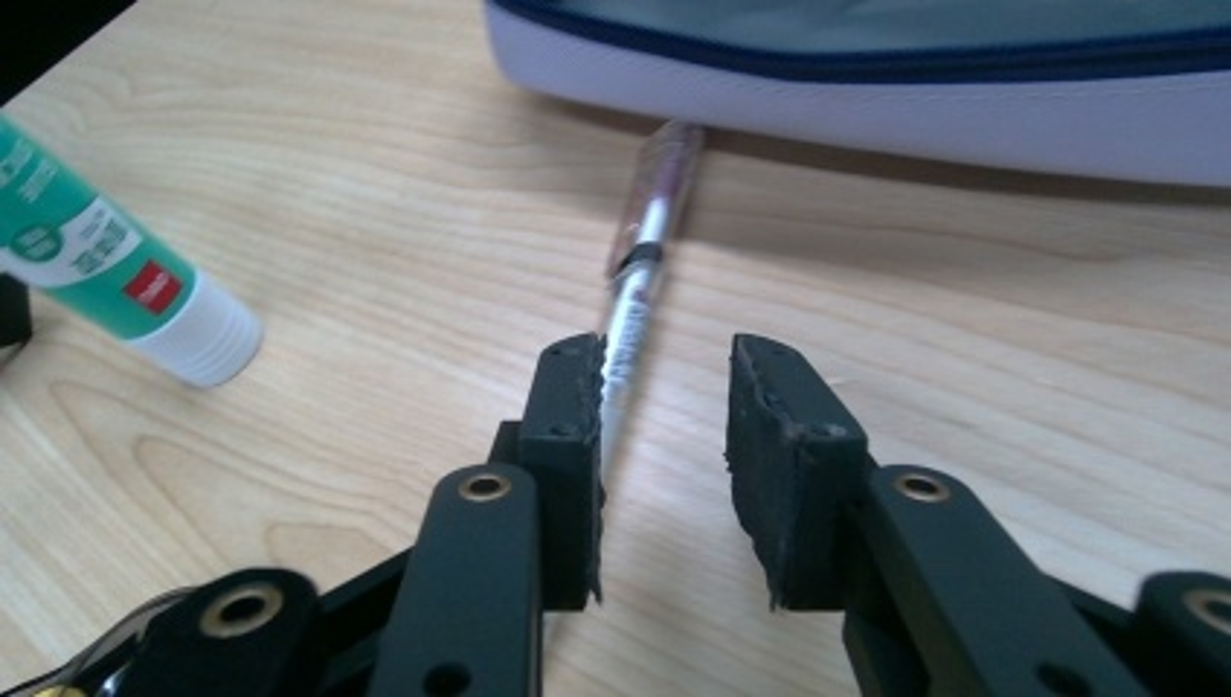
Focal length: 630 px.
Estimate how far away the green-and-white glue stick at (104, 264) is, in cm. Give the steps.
True size ~ 2.5 cm
Edge pixels: (70, 307), (139, 221)
Size in the image = sqrt((139 - 70)**2 + (307 - 221)**2) = 110 px
Distance from the camera = focal length * true size / size in the image = 630 * 2.5 / 110 = 14.3 cm
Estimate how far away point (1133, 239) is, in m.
0.13
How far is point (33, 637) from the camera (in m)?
0.15
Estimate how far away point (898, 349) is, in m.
0.13
